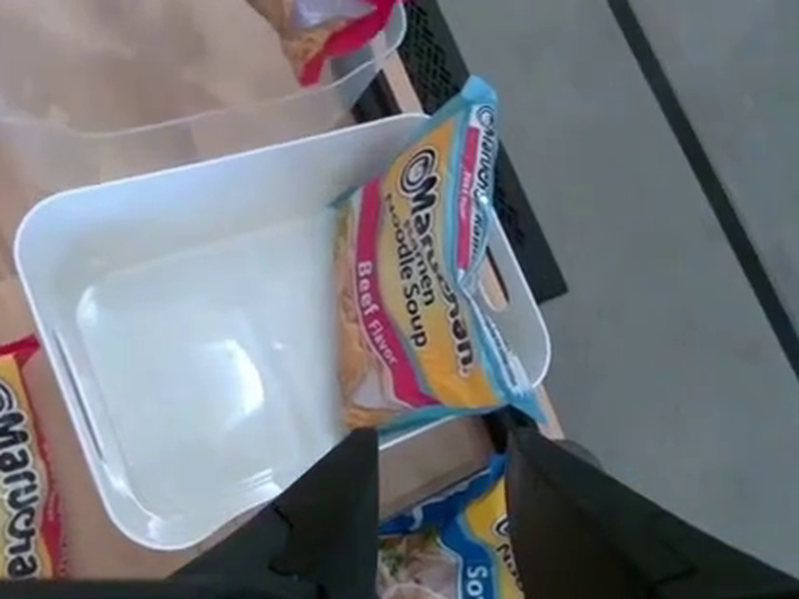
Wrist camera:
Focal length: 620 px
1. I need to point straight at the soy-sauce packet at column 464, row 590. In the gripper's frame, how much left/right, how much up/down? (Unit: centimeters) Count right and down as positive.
[2, 15]
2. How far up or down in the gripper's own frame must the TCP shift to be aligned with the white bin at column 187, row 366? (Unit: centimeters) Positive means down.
6
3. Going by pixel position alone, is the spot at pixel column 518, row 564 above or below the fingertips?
Below
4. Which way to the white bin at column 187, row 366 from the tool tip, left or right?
left
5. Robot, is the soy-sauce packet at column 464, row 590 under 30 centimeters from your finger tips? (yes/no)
Yes
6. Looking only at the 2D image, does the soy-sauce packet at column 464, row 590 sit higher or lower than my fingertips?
Lower
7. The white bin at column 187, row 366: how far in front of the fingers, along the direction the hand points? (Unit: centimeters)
19
